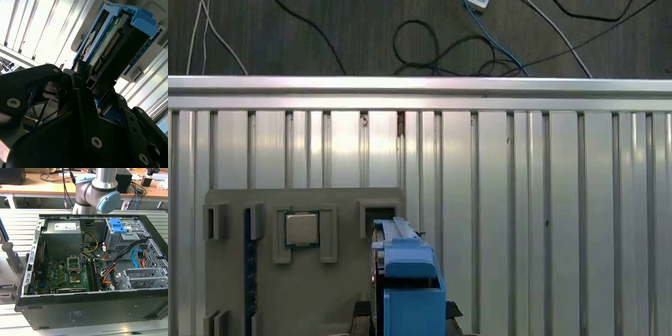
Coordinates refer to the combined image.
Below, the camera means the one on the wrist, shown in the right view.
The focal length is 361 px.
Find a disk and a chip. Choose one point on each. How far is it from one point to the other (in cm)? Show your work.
Disk: pixel (405, 302), depth ≈ 11.8 cm
Chip: pixel (301, 229), depth ≈ 36.3 cm
Gap in the image plane ≈ 8.8 cm
Depth gap = 36.3 - 11.8 = 24.5 cm
Total distance = √(gap in the image plane² + depth gap²) = √(8.8² + 24.5²) = 26.0 cm
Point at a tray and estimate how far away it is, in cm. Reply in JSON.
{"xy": [228, 275], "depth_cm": 36.8}
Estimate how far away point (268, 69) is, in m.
1.229
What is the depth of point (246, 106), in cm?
38.2
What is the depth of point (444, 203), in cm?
38.8
